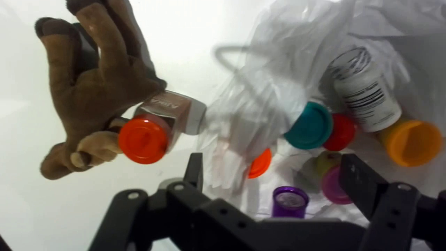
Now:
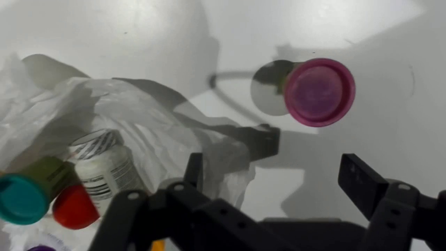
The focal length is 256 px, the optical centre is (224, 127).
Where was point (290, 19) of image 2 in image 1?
out of view
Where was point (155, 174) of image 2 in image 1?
[397, 81]
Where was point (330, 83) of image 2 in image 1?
out of view
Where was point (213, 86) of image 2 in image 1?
out of view
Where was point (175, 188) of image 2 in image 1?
on the gripper
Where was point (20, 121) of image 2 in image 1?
[321, 45]
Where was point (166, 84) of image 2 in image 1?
out of view
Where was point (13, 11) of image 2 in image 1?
out of view
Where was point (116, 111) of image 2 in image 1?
[364, 28]
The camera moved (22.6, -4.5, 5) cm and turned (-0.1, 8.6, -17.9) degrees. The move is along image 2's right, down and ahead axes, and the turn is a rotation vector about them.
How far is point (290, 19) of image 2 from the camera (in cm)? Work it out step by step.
Same point in image 1: out of view, so can't triangulate
Depth ≈ 22.0 cm
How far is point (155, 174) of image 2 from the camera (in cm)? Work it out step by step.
Same point in image 1: (397, 81)
Lens distortion: small
Without the rotation = (397, 81) rotated by (0.1, -8.6, 17.9) degrees = (351, 130)
Disparity in x = 351 - 155 = 196 px
Pixels from centre = 351 - 224 = 127 px
Depth = (focal length × move right - pixels from centre × move ahead) / disparity = (256 × 22.6 - 127 × 5) / 196 = (5785.6 - 635) / 196 = 5150.6 / 196 = 26.3 cm
